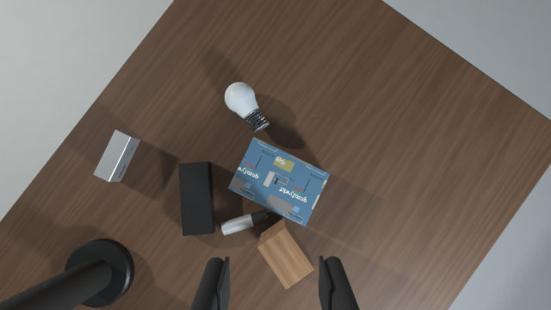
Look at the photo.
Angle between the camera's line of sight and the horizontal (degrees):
86
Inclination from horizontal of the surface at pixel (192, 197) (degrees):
0
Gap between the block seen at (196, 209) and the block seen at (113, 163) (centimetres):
7
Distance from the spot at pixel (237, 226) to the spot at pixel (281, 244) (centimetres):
10
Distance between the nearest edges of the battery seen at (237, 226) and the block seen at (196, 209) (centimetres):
1
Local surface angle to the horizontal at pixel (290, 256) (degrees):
0
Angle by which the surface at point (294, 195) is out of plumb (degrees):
90
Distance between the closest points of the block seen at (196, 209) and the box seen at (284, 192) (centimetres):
3
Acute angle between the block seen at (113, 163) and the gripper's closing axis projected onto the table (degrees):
65
